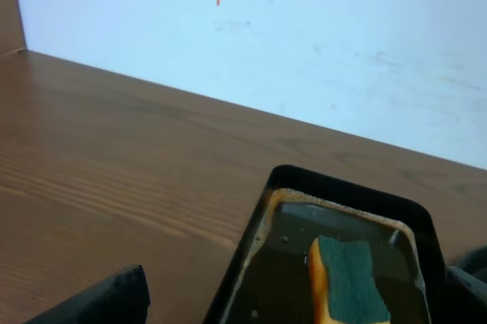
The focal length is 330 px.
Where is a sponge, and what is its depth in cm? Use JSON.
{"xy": [352, 313], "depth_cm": 24.9}
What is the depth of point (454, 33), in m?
0.507
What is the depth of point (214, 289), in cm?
27.3
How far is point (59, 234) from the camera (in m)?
0.284
